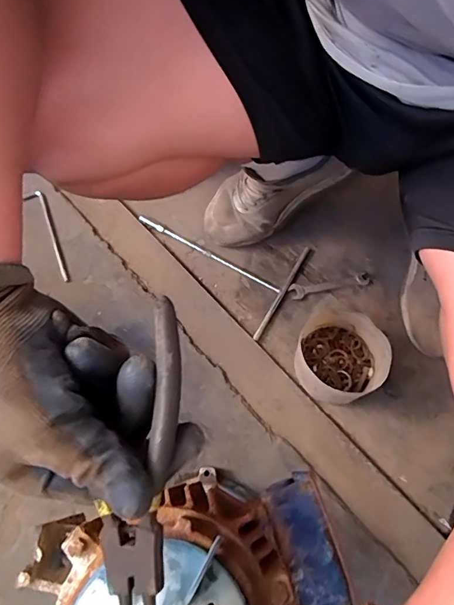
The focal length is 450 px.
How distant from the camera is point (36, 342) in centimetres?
21.7

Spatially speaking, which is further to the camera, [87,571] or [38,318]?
[87,571]

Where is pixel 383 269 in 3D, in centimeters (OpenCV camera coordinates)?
(26.7, -5.7, 76.0)

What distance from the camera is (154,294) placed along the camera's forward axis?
2.421ft

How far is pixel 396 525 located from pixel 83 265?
24.02 inches

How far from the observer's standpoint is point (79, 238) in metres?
0.782

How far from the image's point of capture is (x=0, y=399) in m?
0.204

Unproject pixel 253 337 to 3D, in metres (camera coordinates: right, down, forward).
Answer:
(0.042, 0.054, 0.720)

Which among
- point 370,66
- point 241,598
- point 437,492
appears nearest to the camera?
point 241,598

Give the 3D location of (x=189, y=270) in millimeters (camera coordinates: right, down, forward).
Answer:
(-64, -56, 767)

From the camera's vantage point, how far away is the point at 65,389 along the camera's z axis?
21.1cm

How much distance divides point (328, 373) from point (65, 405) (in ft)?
1.727

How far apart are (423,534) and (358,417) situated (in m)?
0.165

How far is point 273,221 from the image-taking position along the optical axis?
2.439ft

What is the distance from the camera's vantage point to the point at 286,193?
2.275ft

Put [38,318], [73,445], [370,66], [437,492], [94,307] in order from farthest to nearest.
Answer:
[94,307] > [437,492] > [370,66] > [38,318] > [73,445]

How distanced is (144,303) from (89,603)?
0.499 meters

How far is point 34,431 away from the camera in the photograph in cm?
20.5

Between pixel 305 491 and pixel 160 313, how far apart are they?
246 mm

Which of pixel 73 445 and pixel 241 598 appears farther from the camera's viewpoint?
pixel 241 598

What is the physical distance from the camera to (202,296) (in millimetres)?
747

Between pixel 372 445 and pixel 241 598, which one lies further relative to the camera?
pixel 372 445

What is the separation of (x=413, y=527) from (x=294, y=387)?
0.238 meters
